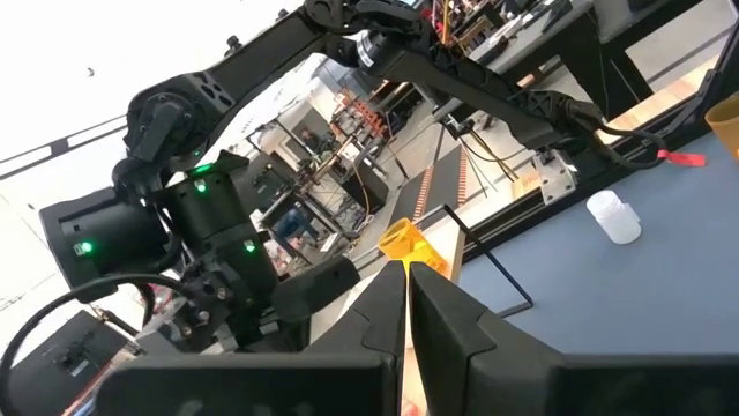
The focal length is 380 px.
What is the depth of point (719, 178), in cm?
40.4
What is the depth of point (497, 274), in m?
0.565
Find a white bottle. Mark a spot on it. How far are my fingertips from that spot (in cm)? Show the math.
Where the fingertips would meet: at (407, 276), depth ~ 11.0 cm
White bottle: at (617, 218), depth ~ 42.0 cm
Forward = object depth - fingertip depth = 42.0 - 11.0 = 31.0 cm
Right of the fingertips ~ 26.7 cm
Down from the fingertips ~ -1.1 cm
Distance = sqrt(forward**2 + right**2 + down**2) = sqrt(31.0**2 + 26.7**2 + (-1.1)**2) = 40.9 cm
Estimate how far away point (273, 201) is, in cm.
386.4
